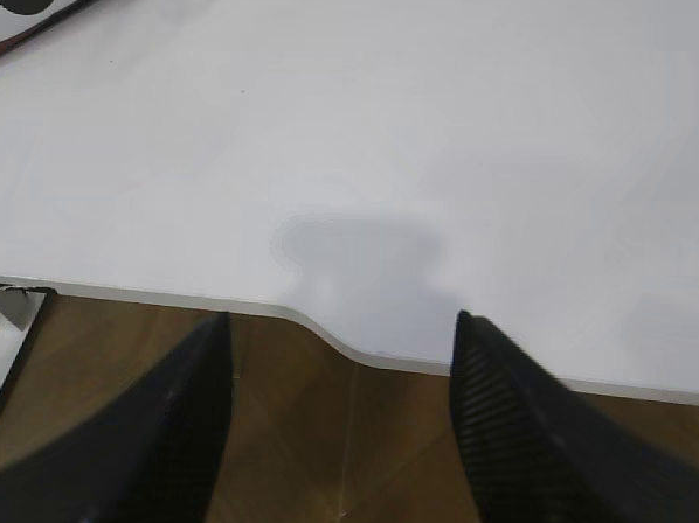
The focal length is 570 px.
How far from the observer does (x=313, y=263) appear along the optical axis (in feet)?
1.181

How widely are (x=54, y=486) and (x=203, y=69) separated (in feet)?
1.421

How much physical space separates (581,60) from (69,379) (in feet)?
3.492

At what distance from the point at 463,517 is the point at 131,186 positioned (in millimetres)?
866

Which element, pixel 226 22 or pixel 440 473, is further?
pixel 440 473

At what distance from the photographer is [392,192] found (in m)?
0.388

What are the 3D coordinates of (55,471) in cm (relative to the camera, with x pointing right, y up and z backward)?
(-3.5, -2.5, -6.9)

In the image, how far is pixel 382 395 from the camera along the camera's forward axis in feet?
3.681

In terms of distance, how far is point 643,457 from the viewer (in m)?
0.072

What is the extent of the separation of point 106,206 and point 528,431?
36.0 centimetres

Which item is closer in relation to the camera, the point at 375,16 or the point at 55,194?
the point at 55,194

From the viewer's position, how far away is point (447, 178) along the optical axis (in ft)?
1.293

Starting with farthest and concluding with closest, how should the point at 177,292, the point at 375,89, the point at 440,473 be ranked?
the point at 440,473, the point at 375,89, the point at 177,292

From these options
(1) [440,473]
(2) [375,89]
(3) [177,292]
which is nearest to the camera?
(3) [177,292]

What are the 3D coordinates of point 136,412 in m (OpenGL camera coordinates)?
(-0.030, -0.021, -0.083)

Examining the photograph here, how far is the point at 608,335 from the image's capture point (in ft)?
1.095

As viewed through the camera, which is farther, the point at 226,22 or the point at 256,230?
the point at 226,22

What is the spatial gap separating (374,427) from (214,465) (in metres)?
1.021

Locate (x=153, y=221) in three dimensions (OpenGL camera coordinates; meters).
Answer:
(-0.129, 0.027, -0.376)

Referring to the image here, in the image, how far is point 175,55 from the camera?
46.0cm

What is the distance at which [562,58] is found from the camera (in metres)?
0.454

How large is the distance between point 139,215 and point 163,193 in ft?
0.072

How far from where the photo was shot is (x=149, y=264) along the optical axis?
360 millimetres
